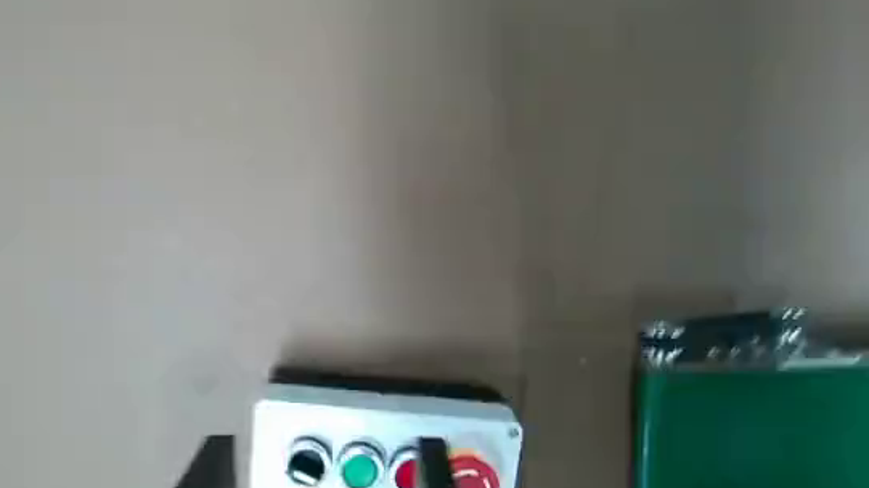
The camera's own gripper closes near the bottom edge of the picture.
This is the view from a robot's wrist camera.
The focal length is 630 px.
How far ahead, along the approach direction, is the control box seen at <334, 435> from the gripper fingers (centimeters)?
22.8
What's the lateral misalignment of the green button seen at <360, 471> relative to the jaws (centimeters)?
right by 0.4
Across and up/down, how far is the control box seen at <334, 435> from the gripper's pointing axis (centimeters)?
left by 1.2 and down by 8.7
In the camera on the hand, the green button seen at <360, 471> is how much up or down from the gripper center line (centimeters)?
down by 10.7
